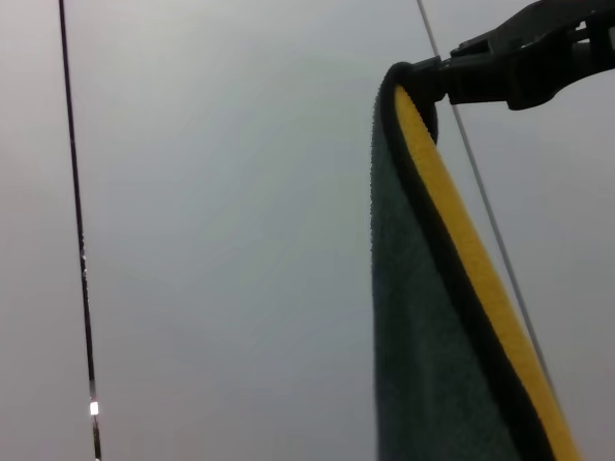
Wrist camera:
| depth excess of the point at [521, 221] over the point at [25, 298] | 0.128 metres |
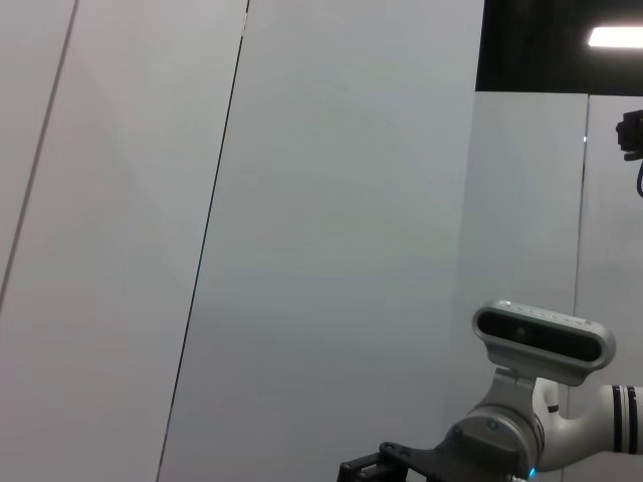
| depth excess of the point at [557, 51] over the point at [119, 248] | 2.887 metres |
